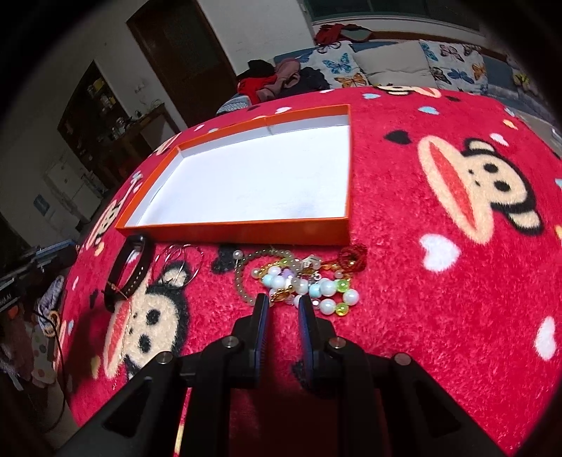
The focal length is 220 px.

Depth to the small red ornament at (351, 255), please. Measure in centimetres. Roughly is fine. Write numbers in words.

Thirteen centimetres.

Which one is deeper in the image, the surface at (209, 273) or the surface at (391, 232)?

The surface at (209, 273).

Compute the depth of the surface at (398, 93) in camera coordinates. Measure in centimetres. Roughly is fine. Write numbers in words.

Twenty-eight centimetres.

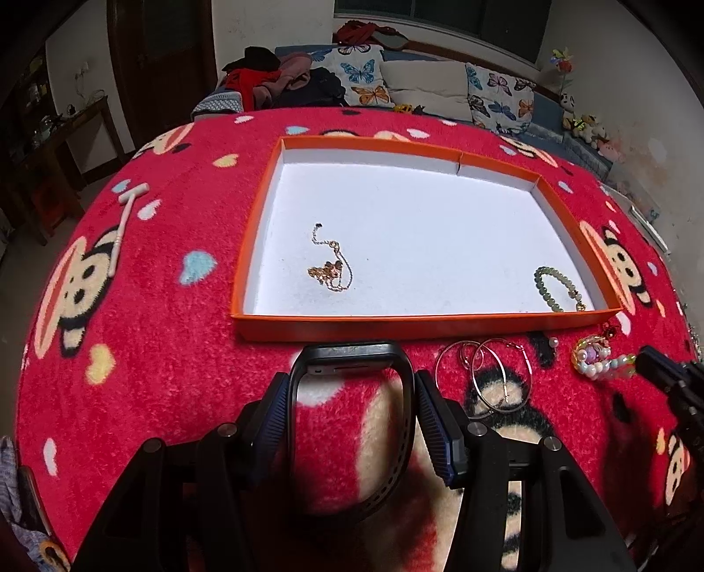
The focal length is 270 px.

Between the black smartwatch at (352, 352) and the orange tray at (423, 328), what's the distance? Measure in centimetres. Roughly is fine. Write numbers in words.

Four centimetres.

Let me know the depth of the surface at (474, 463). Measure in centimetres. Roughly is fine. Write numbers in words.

Six centimetres.

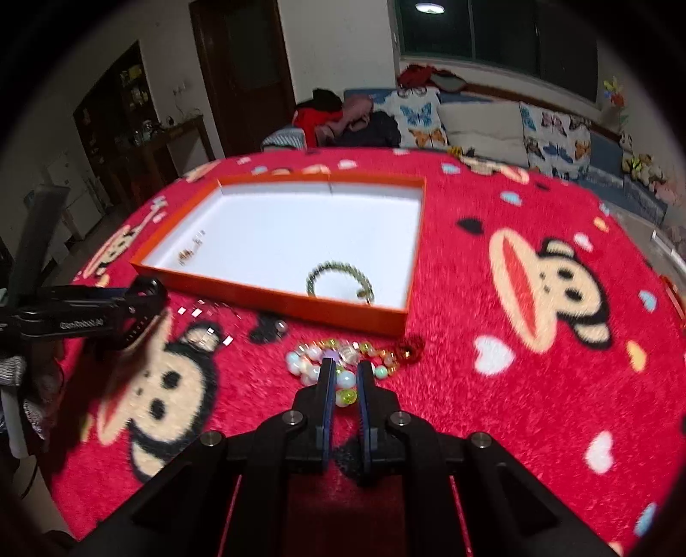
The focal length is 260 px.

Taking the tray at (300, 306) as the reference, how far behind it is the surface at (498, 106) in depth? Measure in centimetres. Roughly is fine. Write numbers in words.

Ninety-five centimetres.

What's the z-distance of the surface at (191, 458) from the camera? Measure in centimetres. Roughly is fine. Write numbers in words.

Five centimetres.

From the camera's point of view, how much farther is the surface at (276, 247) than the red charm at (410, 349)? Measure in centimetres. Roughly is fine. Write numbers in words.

Nine centimetres.

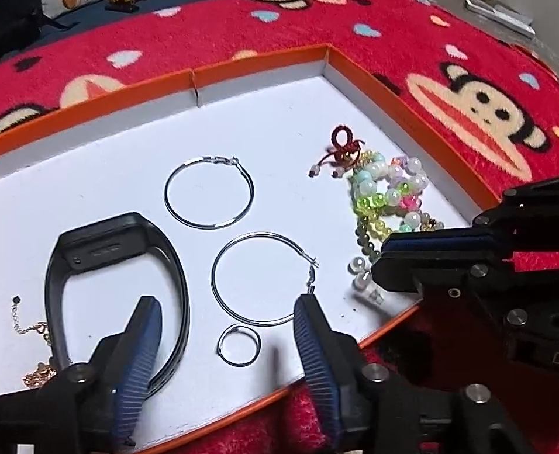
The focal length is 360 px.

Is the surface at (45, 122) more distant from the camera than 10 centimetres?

Yes.

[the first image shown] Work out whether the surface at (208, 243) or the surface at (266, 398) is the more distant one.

The surface at (208, 243).

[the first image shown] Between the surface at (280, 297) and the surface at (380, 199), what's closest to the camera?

The surface at (280, 297).

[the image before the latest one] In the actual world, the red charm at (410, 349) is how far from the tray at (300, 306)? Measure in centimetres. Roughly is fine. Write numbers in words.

Eight centimetres.

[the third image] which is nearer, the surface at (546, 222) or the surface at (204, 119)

The surface at (546, 222).

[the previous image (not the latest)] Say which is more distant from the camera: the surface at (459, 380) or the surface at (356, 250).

The surface at (356, 250).

